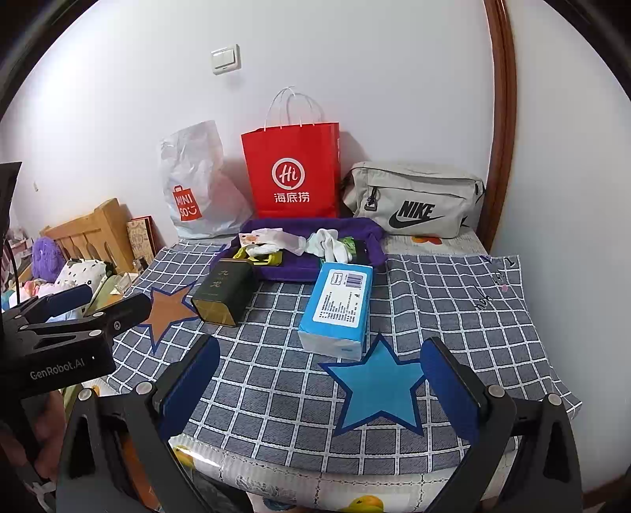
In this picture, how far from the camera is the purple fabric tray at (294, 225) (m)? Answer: It's 0.63 meters away.
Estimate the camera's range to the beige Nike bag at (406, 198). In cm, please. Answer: Estimated at 55 centimeters.
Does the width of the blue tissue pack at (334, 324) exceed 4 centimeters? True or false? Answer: true
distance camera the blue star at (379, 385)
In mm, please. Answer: Approximately 298 millimeters.
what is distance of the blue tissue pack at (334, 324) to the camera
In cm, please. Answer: About 32 centimeters.
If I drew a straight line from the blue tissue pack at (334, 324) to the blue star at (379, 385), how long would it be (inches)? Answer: Estimated: 4 inches.
